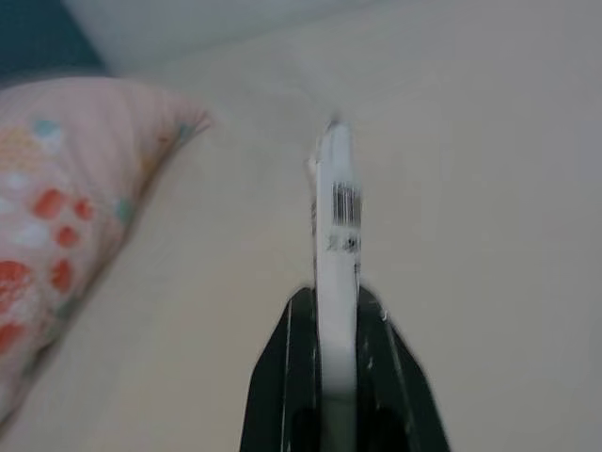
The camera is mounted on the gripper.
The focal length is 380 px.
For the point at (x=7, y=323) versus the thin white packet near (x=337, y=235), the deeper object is the point at (x=7, y=323).
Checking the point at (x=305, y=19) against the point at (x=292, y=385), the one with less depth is the point at (x=292, y=385).
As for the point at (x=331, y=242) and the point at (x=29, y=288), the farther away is the point at (x=29, y=288).
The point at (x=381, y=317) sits 81 millimeters from the camera.
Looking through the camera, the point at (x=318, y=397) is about 66 millimeters away.
